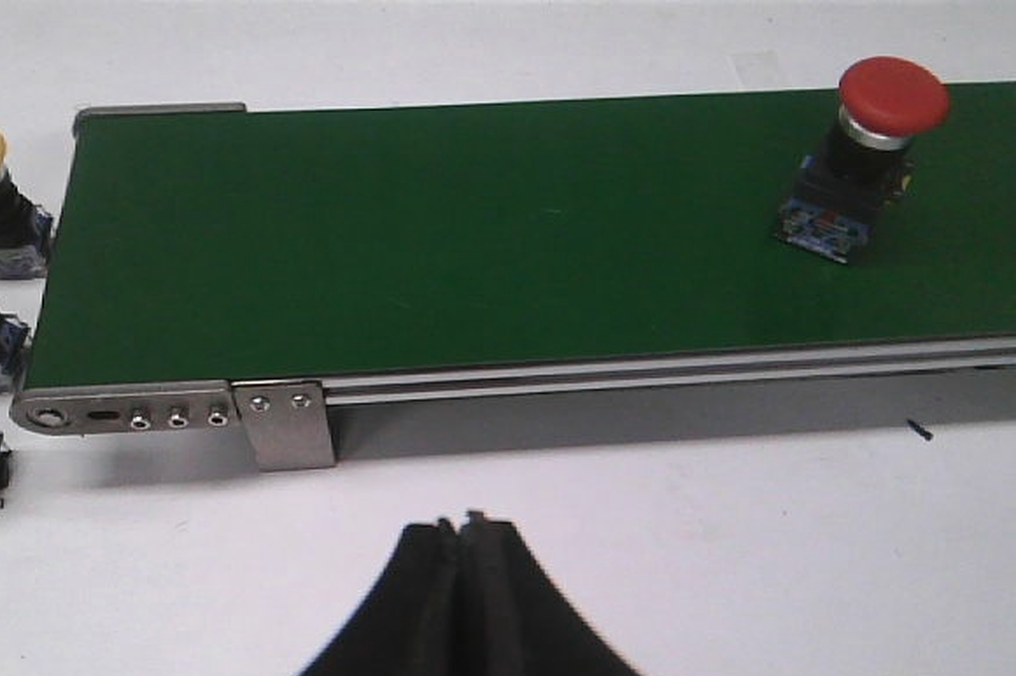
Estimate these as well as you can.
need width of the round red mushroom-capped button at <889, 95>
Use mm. About 38 mm
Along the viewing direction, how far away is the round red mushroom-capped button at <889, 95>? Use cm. About 32 cm
